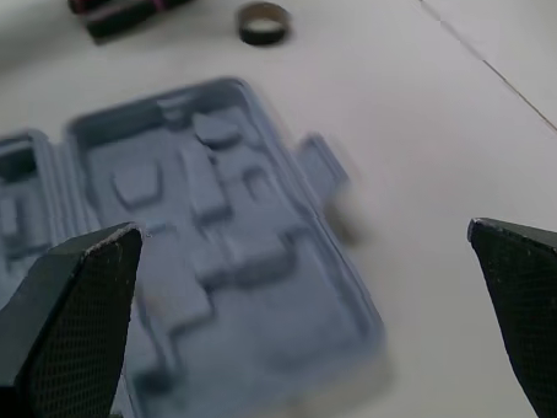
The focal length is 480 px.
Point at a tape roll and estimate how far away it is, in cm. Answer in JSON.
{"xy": [261, 20], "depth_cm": 38.2}
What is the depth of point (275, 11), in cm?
38.7
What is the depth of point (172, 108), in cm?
30.7
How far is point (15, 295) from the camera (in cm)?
6.7
